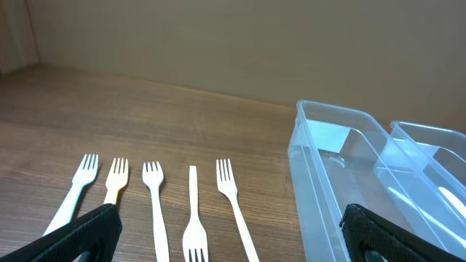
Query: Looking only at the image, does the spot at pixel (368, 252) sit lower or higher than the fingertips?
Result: Lower.
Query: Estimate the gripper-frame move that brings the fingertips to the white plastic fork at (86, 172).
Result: Left: 20.0 cm; down: 11.7 cm; forward: 19.0 cm.
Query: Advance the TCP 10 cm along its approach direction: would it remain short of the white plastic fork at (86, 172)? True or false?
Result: True.
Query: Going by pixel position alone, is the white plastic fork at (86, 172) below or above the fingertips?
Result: Above.
